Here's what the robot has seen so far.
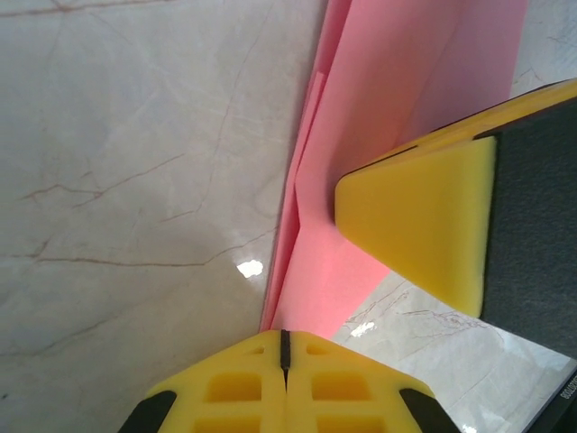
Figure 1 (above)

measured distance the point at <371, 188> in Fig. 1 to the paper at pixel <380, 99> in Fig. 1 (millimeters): 33
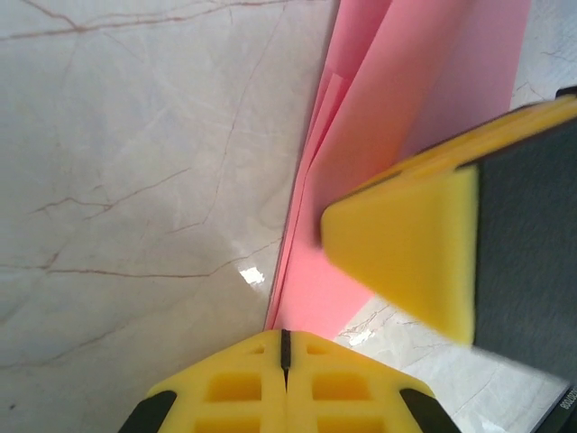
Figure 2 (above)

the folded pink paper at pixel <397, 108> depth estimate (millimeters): 104
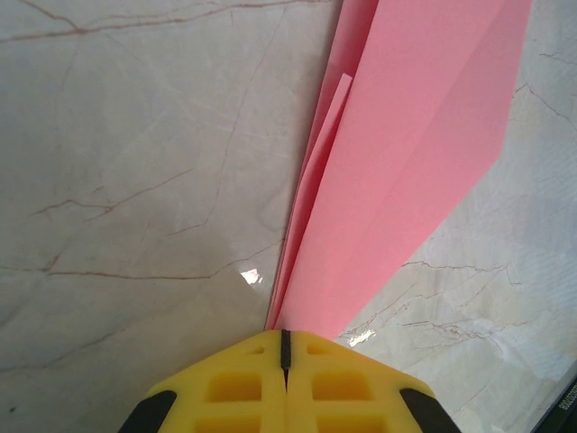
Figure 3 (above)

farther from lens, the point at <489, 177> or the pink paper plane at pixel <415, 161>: point at <489, 177>
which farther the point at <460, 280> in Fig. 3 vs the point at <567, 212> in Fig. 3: point at <567, 212> in Fig. 3
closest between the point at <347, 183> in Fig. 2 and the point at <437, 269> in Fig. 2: point at <437, 269> in Fig. 2
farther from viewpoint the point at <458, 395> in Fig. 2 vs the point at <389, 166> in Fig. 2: point at <458, 395> in Fig. 2
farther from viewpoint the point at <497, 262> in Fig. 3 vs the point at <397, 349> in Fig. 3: point at <497, 262> in Fig. 3
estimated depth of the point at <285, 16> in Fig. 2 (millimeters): 77
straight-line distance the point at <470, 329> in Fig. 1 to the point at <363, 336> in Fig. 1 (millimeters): 80
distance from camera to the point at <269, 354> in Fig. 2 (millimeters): 77
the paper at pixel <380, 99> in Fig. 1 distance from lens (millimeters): 99
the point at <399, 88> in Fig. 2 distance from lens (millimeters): 103
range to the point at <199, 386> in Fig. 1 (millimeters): 65
